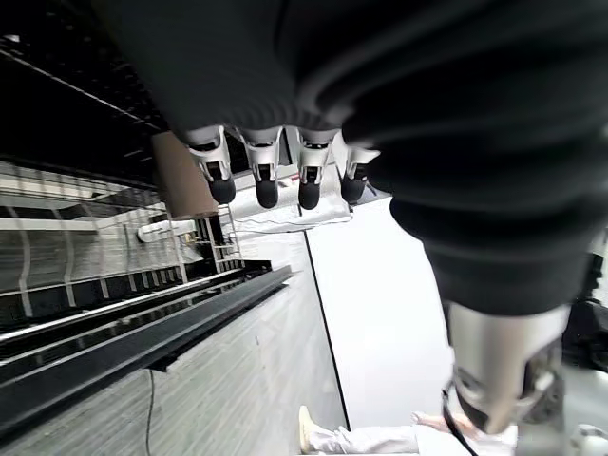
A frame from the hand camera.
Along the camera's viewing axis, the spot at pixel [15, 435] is 0.159 meters out.
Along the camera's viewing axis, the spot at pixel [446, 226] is 0.066 meters out.
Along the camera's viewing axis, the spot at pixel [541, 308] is 0.079 meters out.
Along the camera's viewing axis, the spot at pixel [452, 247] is 0.068 meters out.
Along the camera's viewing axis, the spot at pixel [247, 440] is 1.219 meters out.
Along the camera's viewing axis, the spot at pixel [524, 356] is 0.092 meters out.
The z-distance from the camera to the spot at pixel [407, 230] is 0.077 meters.
